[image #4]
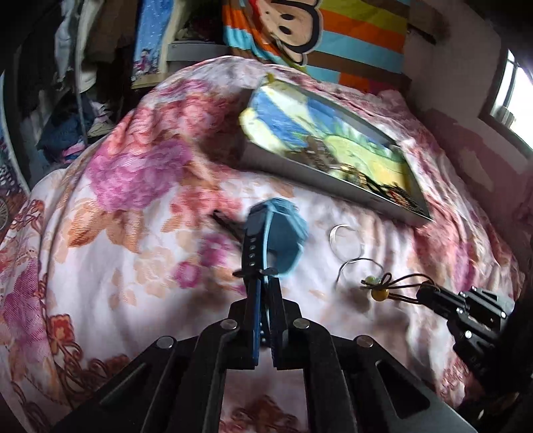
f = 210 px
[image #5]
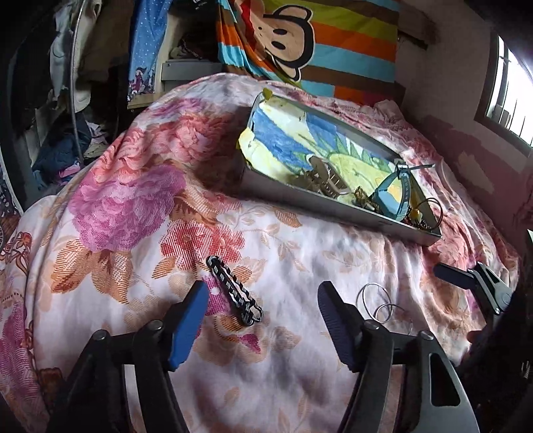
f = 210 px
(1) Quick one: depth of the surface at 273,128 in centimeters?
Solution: 29.6
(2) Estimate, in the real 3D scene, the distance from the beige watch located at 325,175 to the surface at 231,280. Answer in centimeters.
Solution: 14.6
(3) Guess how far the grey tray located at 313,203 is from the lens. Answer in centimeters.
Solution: 20.9
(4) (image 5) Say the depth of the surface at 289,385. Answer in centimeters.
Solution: 10.6
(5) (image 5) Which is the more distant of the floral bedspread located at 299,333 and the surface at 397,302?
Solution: surface at 397,302
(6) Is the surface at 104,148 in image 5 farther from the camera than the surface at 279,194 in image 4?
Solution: yes
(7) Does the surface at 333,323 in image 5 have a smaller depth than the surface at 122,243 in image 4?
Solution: yes
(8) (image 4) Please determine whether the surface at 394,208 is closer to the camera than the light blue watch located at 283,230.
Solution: no
